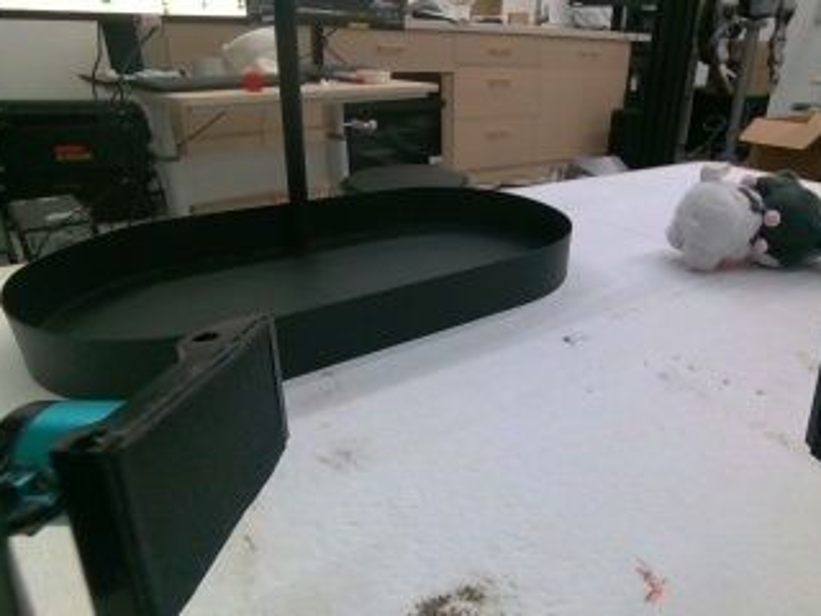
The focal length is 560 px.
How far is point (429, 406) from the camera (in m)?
0.223
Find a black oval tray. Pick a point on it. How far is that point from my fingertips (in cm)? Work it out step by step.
Where the fingertips would meet: at (538, 344), depth ~ 11.4 cm
Black oval tray: at (293, 275), depth ~ 33.3 cm
Ahead = object depth - fingertip depth = 33.3 - 11.4 = 21.9 cm
Right of the fingertips ~ -12.8 cm
Down from the fingertips ~ -2.6 cm
Distance = sqrt(ahead**2 + right**2 + down**2) = sqrt(21.9**2 + (-12.8)**2 + (-2.6)**2) = 25.5 cm
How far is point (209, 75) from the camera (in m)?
1.449
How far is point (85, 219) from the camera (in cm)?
139.5
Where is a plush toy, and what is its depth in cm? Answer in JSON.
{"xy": [768, 222], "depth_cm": 34.6}
